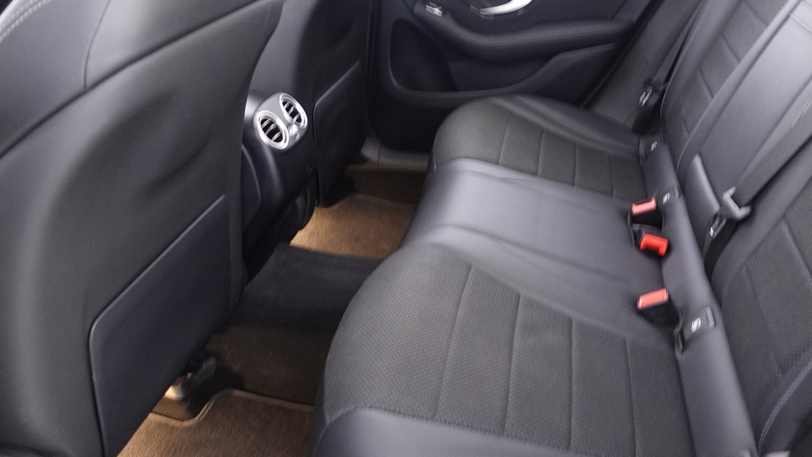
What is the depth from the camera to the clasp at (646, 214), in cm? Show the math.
Opposite edges: (629, 214), (662, 214)
Actual size parallel to the image plane ≈ 6.2 cm
Size in pixels = 662 − 629 = 33 px
Focal length ≈ 730 px
Distance = focal length × actual size / size in pixels = 730 × 6.2 / 33 = 137.2 cm
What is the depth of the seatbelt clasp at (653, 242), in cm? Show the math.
Opposite edges: (639, 239), (668, 248)
Actual size parallel to the image plane ≈ 5.4 cm
Size in pixels = √((668 − 639)² + (248 − 239)²) = 30 px
Distance = focal length × actual size / size in pixels = 730 × 5.4 / 30 = 131.4 cm
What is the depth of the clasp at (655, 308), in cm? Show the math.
Opposite edges: (637, 310), (677, 310)
Actual size parallel to the image plane ≈ 6.2 cm
Size in pixels = 677 − 637 = 40 px
Distance = focal length × actual size / size in pixels = 730 × 6.2 / 40 = 113.2 cm
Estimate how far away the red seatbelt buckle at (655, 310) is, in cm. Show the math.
Opposite edges: (637, 310), (677, 310)
Actual size parallel to the image plane ≈ 6.2 cm
Size in pixels = 677 − 637 = 40 px
Distance = focal length × actual size / size in pixels = 730 × 6.2 / 40 = 113.2 cm
